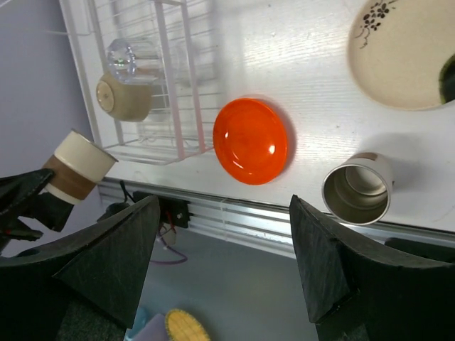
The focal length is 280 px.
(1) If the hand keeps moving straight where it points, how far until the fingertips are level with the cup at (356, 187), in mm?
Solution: 156 millimeters
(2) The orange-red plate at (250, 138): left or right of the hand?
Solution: right
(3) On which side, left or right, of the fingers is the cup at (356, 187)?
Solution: right
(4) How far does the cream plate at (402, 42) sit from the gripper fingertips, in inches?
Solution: 12.5 inches
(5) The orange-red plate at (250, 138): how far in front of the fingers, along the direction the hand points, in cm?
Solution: 27.0 centimeters
